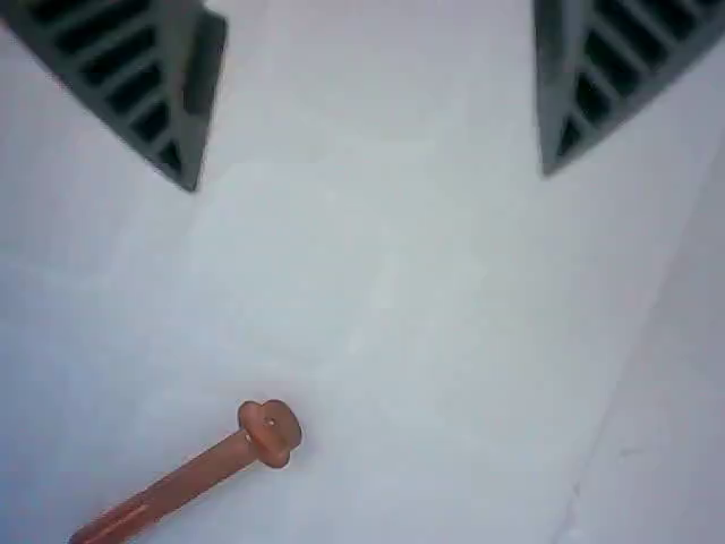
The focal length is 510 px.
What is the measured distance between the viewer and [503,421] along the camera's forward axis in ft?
0.787

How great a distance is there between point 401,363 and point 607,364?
97 mm

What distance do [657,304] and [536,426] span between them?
82 millimetres

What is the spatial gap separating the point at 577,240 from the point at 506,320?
5.2 cm

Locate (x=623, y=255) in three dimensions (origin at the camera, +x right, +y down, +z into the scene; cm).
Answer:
(13.1, -0.5, 24.9)

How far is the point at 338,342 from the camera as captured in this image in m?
0.240

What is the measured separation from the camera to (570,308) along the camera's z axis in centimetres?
24.6

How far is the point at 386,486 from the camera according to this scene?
9.23 inches

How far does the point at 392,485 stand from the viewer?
23.5cm

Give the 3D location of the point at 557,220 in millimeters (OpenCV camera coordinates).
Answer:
(100, -22, 250)

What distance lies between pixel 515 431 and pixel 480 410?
19mm

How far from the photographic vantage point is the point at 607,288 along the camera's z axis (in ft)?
0.811

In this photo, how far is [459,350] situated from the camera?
24.2 centimetres

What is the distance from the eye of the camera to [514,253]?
0.248 metres

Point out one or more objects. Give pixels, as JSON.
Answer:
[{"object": "copper bolt", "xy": [193, 476]}]
